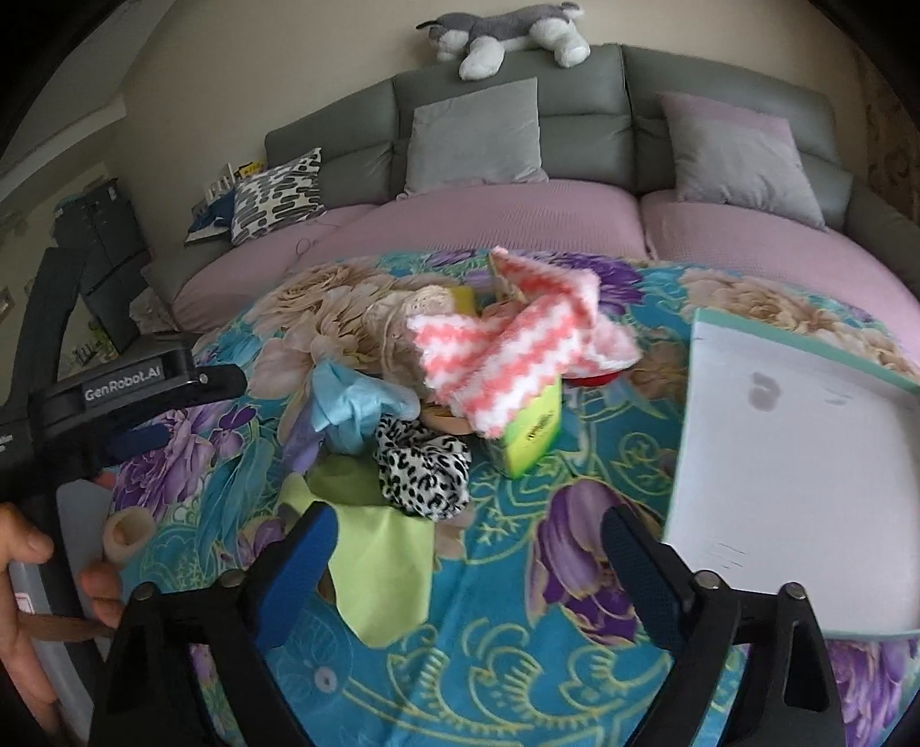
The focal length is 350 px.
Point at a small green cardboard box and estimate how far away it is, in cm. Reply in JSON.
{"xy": [532, 437], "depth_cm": 19.3}
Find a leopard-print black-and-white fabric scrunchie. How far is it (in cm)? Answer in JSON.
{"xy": [423, 472], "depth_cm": 16.7}
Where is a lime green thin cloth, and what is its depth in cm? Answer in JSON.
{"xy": [386, 569], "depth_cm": 16.9}
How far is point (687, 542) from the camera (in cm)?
15.4
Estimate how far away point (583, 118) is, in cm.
71.6
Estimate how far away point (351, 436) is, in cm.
19.4
